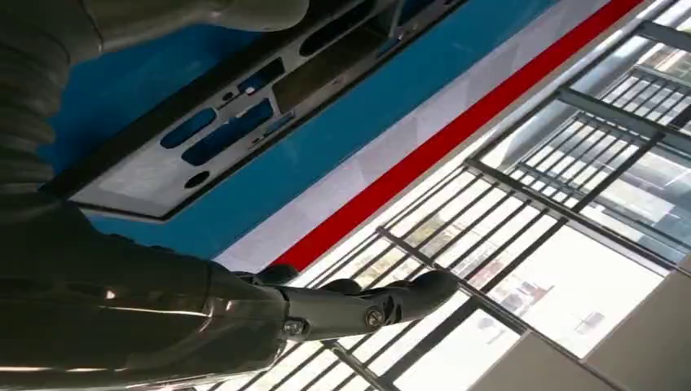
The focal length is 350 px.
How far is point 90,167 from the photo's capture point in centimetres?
15.3

